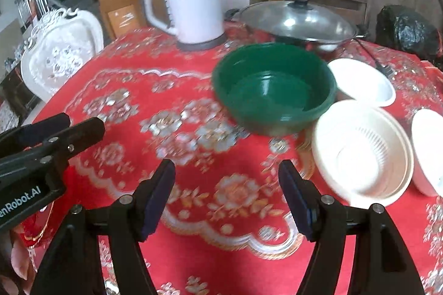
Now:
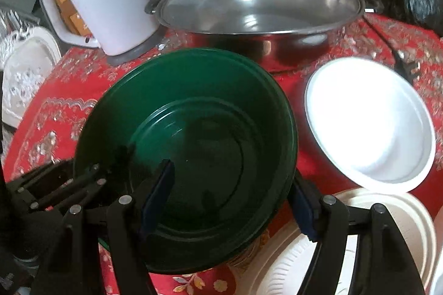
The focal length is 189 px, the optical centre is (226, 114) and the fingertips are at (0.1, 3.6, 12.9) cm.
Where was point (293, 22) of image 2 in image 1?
[317, 37]
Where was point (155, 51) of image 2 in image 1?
[223, 47]
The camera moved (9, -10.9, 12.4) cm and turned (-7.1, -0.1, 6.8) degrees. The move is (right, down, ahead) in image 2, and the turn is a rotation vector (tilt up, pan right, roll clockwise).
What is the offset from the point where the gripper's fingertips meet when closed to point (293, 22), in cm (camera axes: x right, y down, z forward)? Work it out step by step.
Same point in image 1: (317, 37)
Lens distortion: too large to triangulate
Estimated depth: about 22.9 cm
Right of the camera: about 9.3 cm
Down from the camera: about -12.7 cm
From the fingertips = (right, down, depth) - fingertips = (9.3, -12.7, 22.9) - (0.1, 3.6, 12.9) = (9.2, -16.3, 10.0) cm
If I closed now, would that point be between the fingertips? no
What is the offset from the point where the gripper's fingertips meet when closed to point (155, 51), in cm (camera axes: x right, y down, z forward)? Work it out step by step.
Same point in image 1: (223, 47)
Lens distortion: too large to triangulate
Estimated depth: about 29.3 cm
Right of the camera: about -12.1 cm
Down from the camera: about -10.7 cm
From the fingertips = (right, down, depth) - fingertips = (-12.1, -10.7, 29.3) - (0.1, 3.6, 12.9) = (-12.2, -14.3, 16.4) cm
If I closed now, would that point be between the fingertips? no
